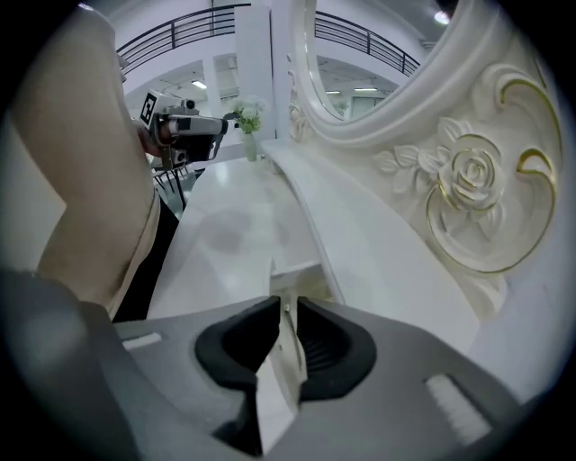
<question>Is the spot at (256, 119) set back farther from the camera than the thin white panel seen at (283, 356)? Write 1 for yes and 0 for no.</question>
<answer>1</answer>
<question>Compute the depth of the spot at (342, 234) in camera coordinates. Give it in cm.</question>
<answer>about 14.4 centimetres</answer>
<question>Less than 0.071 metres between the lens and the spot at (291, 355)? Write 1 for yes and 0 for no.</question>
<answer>0</answer>
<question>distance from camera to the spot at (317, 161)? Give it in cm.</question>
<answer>about 31.3 centimetres</answer>
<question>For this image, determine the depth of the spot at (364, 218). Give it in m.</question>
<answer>about 0.163 metres</answer>
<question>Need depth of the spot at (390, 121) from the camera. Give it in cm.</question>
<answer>about 12.2 centimetres</answer>
